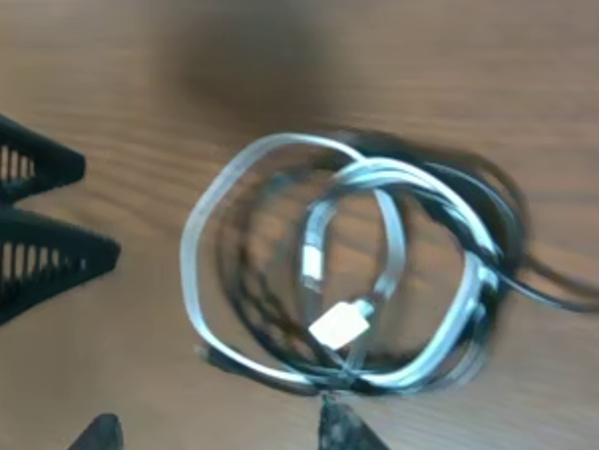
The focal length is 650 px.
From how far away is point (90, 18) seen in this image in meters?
0.525

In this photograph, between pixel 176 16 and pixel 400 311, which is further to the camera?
pixel 176 16

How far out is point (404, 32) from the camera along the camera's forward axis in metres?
0.384

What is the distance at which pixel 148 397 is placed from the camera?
0.412 m

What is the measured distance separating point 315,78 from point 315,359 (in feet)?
0.558

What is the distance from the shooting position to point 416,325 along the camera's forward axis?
0.343 m

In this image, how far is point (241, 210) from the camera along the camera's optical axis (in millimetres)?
410

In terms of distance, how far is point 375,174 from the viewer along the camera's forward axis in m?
0.367

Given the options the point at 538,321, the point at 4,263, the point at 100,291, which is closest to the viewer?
the point at 4,263

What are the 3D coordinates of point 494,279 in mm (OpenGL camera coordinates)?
(92, -27, -328)

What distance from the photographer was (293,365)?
36.9cm

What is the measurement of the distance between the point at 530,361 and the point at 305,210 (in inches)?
5.72

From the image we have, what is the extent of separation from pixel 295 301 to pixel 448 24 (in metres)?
0.175

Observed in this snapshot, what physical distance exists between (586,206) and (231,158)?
0.206 meters

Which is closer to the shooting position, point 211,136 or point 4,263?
point 4,263

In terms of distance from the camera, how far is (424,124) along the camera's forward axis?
0.365 metres

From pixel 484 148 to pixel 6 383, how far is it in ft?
1.266

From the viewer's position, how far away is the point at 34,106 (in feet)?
1.762

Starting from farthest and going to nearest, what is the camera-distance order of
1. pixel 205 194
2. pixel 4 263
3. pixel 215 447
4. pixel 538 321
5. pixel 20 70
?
pixel 20 70, pixel 205 194, pixel 215 447, pixel 538 321, pixel 4 263

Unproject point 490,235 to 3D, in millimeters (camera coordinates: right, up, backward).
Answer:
(92, -6, -335)

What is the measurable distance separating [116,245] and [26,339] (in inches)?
10.57

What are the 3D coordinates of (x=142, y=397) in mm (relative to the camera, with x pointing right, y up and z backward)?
(-104, -114, -415)

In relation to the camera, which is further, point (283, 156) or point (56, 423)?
point (56, 423)
